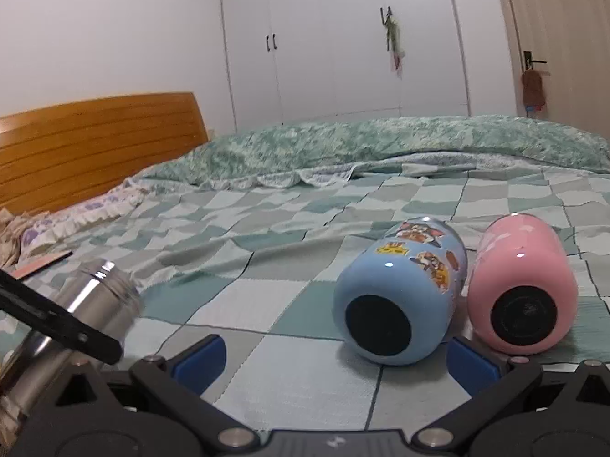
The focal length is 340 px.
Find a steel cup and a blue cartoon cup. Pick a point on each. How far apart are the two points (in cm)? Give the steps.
Steel cup: at (101, 300), depth ≈ 19.5 cm
Blue cartoon cup: at (400, 294), depth ≈ 20.2 cm
Offset in the image plane ≈ 20.5 cm
Depth offset = 20.2 - 19.5 = 0.7 cm
Distance = sqrt(offset in the image plane^2 + depth offset^2) = sqrt(20.5^2 + 0.7^2) = 20.5 cm
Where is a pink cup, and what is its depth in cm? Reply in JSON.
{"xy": [521, 285], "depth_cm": 19.4}
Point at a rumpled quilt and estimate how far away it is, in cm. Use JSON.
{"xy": [382, 144], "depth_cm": 97.0}
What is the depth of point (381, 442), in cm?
5.6
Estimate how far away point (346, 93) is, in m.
2.096
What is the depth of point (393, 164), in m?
0.914
